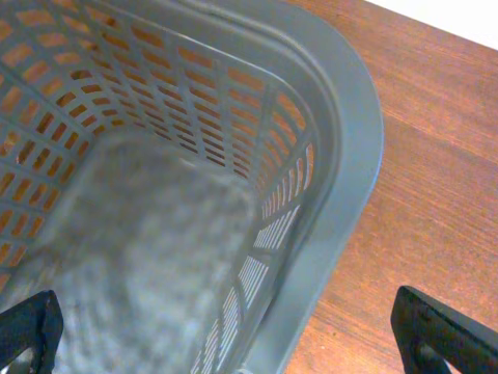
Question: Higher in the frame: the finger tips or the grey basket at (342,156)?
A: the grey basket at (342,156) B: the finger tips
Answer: A

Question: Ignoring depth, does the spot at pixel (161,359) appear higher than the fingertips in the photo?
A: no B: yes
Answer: A

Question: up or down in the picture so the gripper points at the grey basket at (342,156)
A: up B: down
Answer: A

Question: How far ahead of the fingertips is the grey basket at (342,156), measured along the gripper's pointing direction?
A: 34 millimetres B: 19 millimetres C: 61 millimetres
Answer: C

